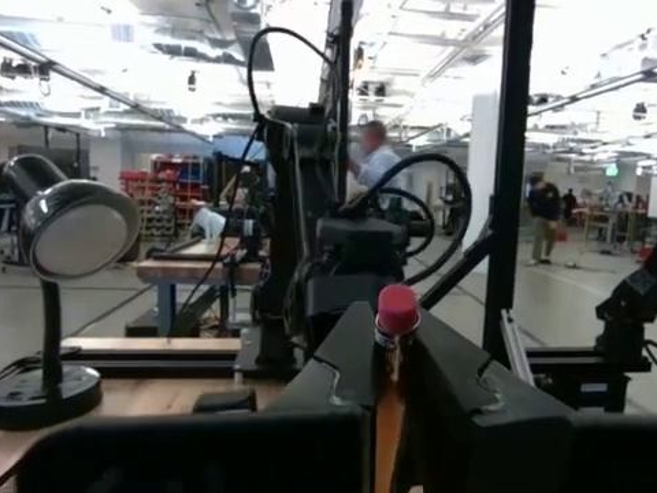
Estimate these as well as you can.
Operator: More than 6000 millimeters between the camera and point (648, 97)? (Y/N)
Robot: N
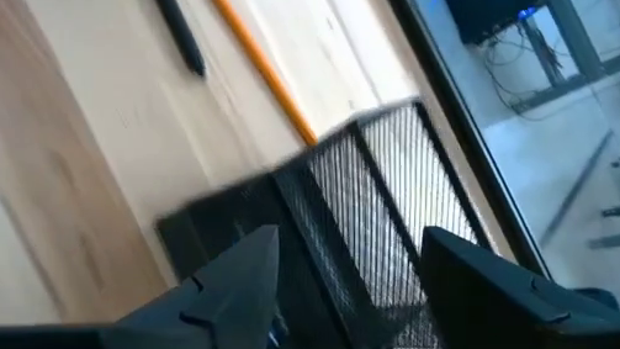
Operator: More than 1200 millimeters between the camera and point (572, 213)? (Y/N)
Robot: Y
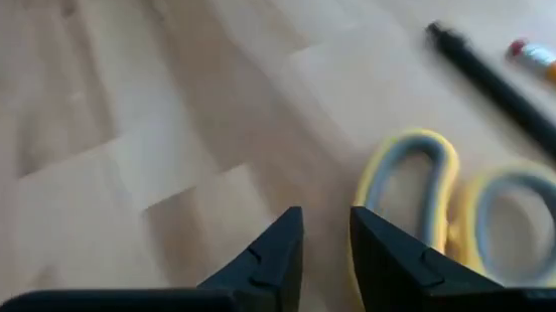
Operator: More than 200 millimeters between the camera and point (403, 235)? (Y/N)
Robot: N
